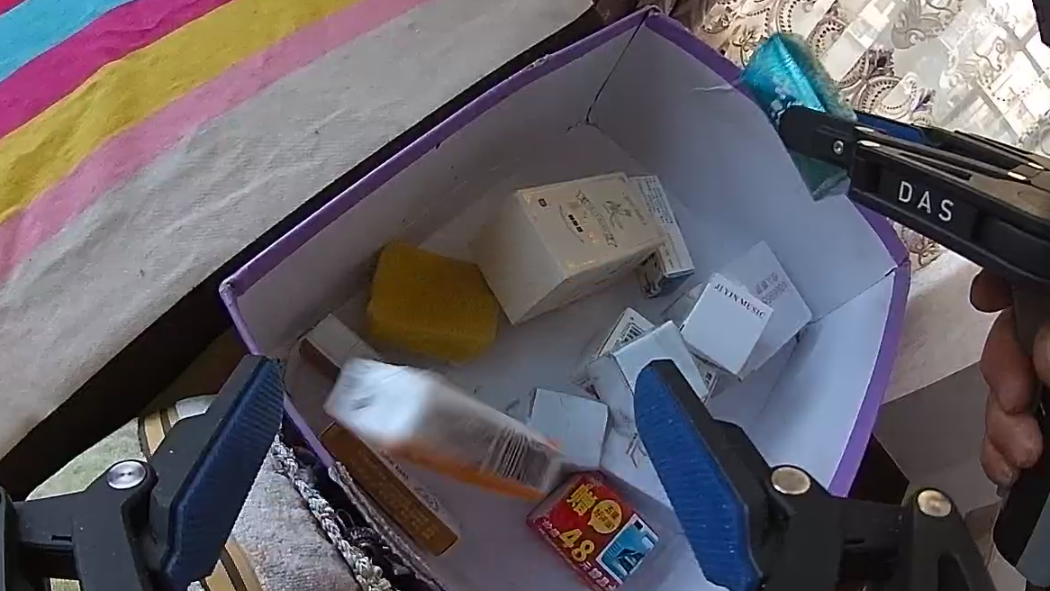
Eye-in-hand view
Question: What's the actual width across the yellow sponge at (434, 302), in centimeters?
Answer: roughly 7.2 cm

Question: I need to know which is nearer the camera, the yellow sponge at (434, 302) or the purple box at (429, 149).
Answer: the purple box

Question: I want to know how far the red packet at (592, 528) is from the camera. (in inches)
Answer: roughly 9.3 in

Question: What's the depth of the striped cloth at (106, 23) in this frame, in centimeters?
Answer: roughly 23.7 cm

